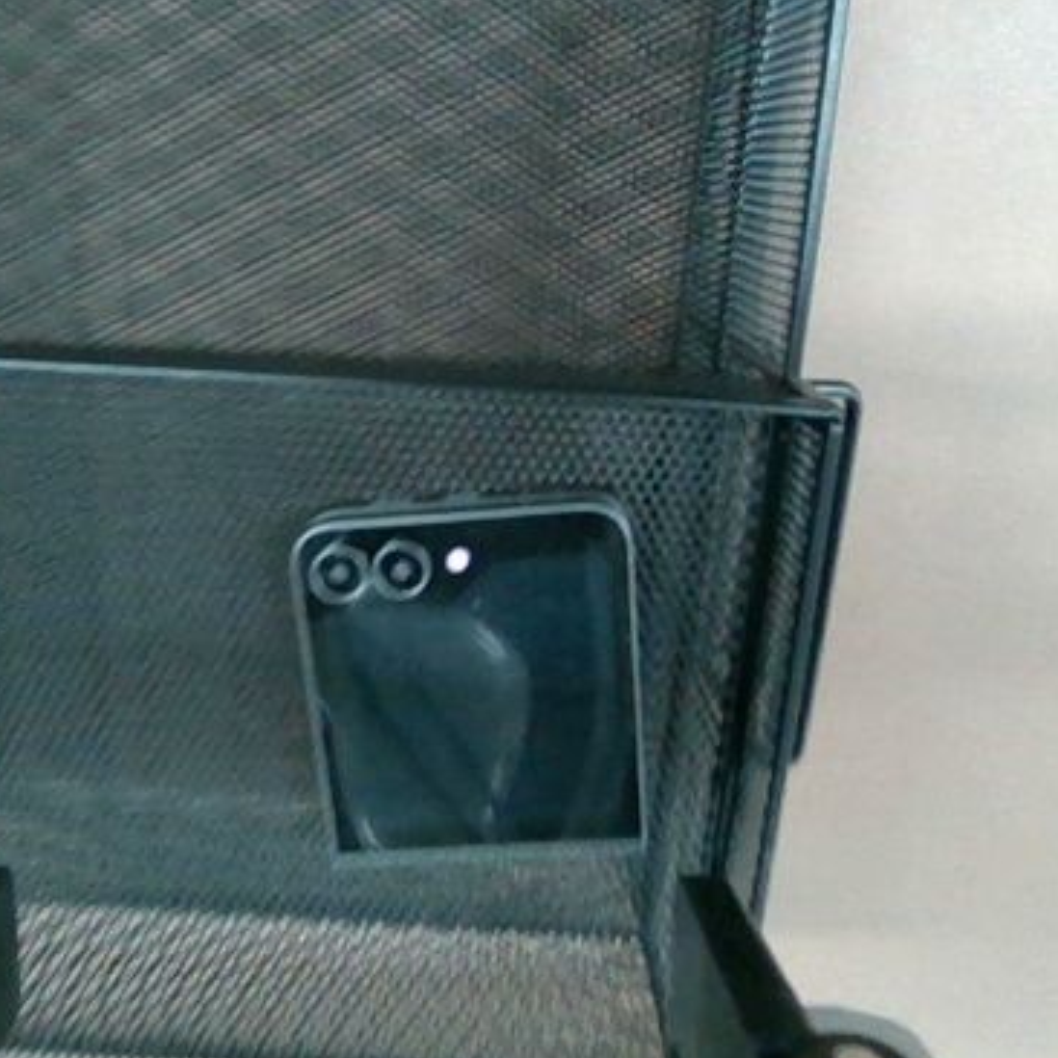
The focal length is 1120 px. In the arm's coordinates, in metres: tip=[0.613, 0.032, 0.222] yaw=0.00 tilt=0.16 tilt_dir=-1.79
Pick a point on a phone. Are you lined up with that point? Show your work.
Phone: pixel (469, 657)
Going straight down, the gripper lands at: (388, 669)
Offset right in the image ≈ 0.018 m
Offset up in the image ≈ 0.003 m
Image right, in the arm's axes = (cos(yaw), sin(yaw)) = (cos(0.00), sin(0.00)) = (1.000, 0.000)
Image up, in the arm's axes = (-sin(yaw), cos(yaw)) = (0.000, 1.000)
Move = offset right × image right + offset up × image up = 0.018 × (1.000, 0.000) + 0.003 × (0.000, 1.000) = (0.018, 0.003) m
Target = tip + move = (0.613, 0.032) + (0.018, 0.003) = (0.631, 0.035) m
Length of the move = √(0.018² + 0.003²) = 0.018 m
Lined up (within 0.02 m)? 0.018 < 0.02, so yes
